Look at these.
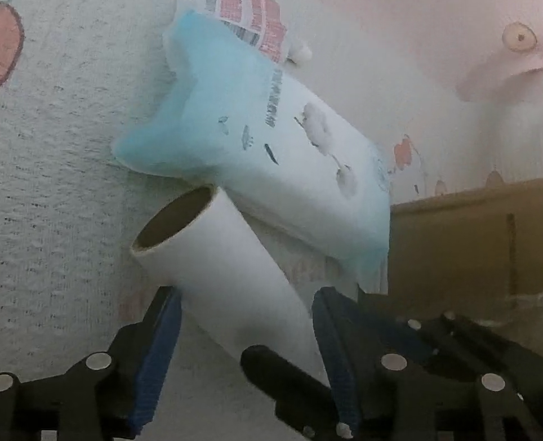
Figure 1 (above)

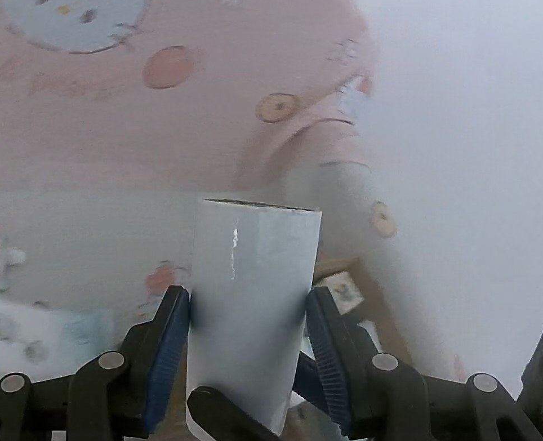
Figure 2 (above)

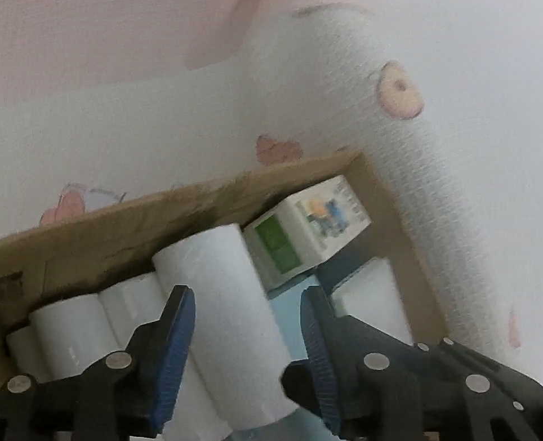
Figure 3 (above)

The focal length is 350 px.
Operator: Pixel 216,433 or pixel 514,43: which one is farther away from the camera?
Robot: Pixel 514,43.
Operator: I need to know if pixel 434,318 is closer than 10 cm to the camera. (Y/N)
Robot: N.
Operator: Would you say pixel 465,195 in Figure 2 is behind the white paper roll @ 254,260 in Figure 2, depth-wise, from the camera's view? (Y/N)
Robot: Y.
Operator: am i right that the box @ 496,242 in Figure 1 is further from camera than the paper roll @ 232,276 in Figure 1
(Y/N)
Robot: Y.
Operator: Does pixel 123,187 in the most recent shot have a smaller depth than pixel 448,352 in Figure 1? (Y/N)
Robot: N.
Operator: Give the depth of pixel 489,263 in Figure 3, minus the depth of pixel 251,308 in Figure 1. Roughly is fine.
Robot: 15 cm.
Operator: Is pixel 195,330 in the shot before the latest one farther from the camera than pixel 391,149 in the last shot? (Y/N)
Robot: N.
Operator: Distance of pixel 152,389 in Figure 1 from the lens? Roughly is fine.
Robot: 8 cm.
